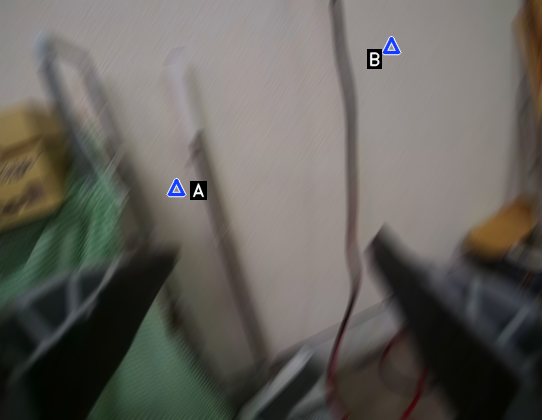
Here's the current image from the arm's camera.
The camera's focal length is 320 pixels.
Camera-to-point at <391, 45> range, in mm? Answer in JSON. {"answer_mm": 727}
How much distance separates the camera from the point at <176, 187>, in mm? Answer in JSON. {"answer_mm": 670}
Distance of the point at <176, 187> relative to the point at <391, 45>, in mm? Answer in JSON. {"answer_mm": 620}
